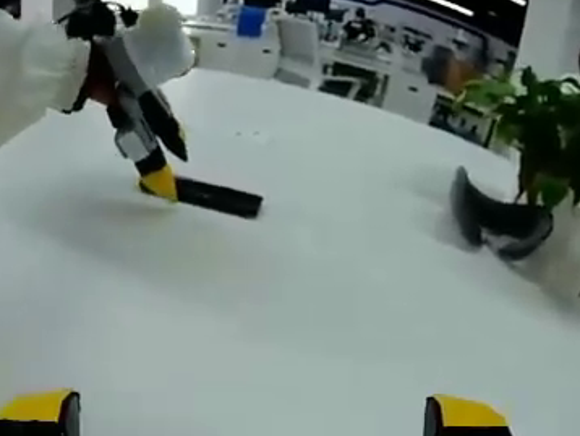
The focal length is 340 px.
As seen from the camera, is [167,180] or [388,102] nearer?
[167,180]

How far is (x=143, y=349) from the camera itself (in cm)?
21.9

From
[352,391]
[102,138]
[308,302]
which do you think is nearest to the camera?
[352,391]

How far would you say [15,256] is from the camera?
25.2 centimetres

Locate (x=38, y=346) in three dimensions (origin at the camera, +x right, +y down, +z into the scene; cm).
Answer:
(-18.4, 9.5, 19.0)

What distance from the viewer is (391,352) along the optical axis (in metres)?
0.264

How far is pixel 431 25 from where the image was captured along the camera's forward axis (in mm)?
4407

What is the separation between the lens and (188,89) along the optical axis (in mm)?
845

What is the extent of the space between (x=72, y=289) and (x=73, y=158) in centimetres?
28.0

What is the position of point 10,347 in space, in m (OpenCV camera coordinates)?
(-0.207, 0.097, 0.179)

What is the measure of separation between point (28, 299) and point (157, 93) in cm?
25.5

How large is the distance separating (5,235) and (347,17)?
549.4 cm

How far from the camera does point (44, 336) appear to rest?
19.9 centimetres

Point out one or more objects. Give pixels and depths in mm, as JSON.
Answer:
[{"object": "table", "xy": [295, 354], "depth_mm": 247}]

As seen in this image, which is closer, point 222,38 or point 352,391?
point 352,391

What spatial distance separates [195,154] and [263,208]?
16.8 cm

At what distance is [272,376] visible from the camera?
226mm

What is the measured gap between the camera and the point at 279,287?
0.999 ft
